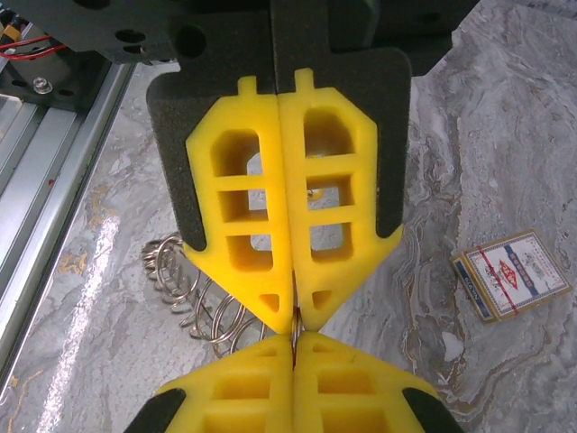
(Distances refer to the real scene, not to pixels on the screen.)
The direct distance between point column 330, row 180 and point column 80, row 219 works out to 234 millimeters.
Along the camera's viewing axis, point column 280, row 373 is 70 millimeters out.
The estimated depth of point column 544, row 398 from the camera is 265 millimeters.
